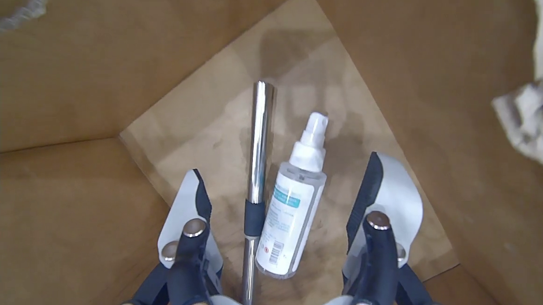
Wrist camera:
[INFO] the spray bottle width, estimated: 3.6 cm
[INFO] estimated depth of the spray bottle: 16.9 cm
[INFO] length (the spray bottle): 13.7 cm
